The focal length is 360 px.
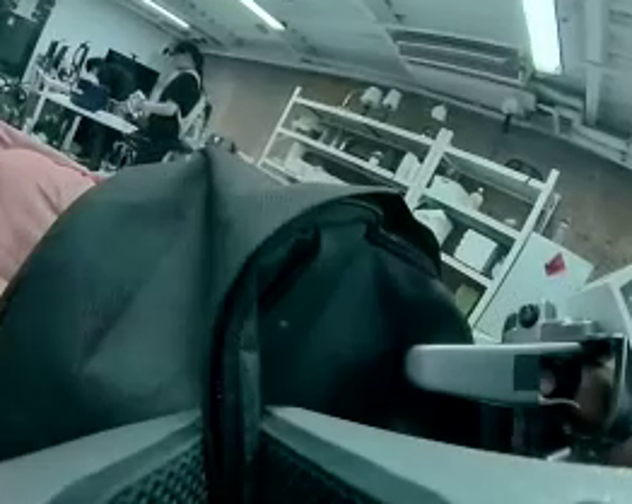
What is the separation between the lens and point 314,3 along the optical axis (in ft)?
12.040

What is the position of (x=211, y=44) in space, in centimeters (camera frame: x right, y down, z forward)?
(-145.8, -312.2, 479.1)

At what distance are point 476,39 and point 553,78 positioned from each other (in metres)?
0.754

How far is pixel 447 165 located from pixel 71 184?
328.9 centimetres

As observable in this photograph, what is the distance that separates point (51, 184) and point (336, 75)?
14.332ft

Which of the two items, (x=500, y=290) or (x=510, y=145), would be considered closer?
(x=500, y=290)

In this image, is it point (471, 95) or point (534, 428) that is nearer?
point (534, 428)

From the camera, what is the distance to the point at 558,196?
3.119m

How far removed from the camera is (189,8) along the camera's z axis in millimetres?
4514

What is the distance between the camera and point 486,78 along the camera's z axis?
3.074 meters

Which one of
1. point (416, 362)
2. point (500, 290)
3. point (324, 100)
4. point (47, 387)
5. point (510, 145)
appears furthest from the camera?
point (324, 100)

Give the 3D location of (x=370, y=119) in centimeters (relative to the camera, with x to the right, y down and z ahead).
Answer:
(58.0, -133.1, 361.6)

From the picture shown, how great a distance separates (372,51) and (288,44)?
3.896ft

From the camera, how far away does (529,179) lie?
2804mm

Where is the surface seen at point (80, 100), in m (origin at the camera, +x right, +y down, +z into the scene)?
(-1.649, -1.107, 2.121)

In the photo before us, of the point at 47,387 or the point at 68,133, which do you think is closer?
the point at 47,387

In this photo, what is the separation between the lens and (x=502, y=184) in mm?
3022

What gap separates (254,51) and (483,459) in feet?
18.035

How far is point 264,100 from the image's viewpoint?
184.67 inches

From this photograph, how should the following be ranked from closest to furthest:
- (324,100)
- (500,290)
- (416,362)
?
(416,362), (500,290), (324,100)

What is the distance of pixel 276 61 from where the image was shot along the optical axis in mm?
4591

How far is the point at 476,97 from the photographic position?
344.6 centimetres

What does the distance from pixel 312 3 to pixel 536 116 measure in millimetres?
2644
